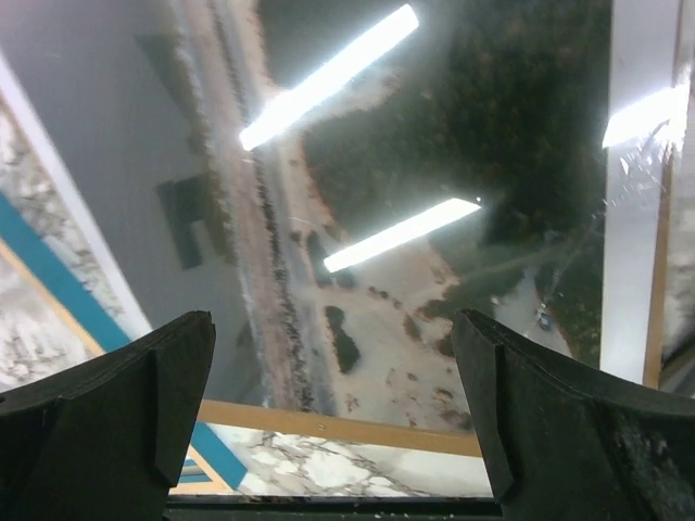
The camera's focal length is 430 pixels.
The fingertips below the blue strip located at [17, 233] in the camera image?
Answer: Yes.
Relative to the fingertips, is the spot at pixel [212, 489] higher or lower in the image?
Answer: The spot at pixel [212, 489] is lower in the image.
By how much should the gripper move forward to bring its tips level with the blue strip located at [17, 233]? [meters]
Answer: Looks like 0.117 meters.
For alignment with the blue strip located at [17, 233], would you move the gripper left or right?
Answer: For the blue strip located at [17, 233], it's left.
